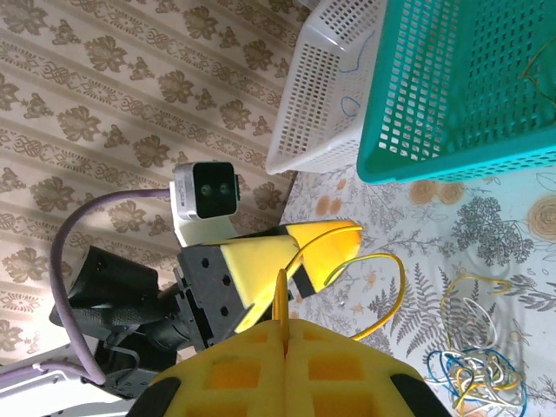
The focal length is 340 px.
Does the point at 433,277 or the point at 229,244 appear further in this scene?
the point at 433,277

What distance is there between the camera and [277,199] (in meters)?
0.810

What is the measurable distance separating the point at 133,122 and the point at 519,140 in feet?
2.116

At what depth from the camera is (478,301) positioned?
31.2 centimetres

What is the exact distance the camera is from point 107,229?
2.206 ft

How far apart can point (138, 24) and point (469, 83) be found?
59.3 centimetres

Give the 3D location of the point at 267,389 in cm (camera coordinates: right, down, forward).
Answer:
(-0.2, 3.2, 5.9)

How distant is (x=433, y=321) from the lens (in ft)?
1.132

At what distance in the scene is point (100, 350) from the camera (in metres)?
0.299

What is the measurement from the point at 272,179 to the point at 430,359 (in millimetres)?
538

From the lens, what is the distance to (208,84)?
713 millimetres

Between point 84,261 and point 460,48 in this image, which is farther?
point 460,48

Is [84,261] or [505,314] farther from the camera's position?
[505,314]

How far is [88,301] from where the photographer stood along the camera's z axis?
24.4cm

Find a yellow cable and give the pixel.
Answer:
(402,283)

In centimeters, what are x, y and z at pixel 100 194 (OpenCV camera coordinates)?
(-35.3, -2.8, 66.0)

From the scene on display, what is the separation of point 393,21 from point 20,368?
0.559m

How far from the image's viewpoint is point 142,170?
685 mm
